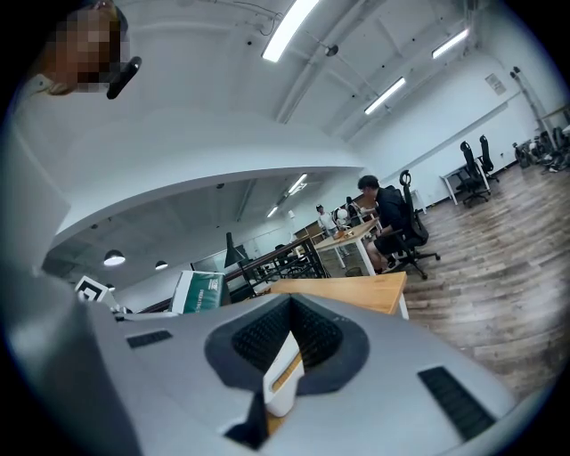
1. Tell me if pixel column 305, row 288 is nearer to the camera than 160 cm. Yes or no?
yes
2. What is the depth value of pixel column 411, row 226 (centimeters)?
Estimated at 116.9 cm.
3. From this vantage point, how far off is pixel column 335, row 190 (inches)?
About 198.2 in from the camera.
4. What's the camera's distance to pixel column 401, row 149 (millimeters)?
Looks like 2818 mm.
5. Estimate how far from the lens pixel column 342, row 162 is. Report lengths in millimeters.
3111 mm, roughly.
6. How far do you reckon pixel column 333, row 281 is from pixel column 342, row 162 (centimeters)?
Approximately 335.3 cm.
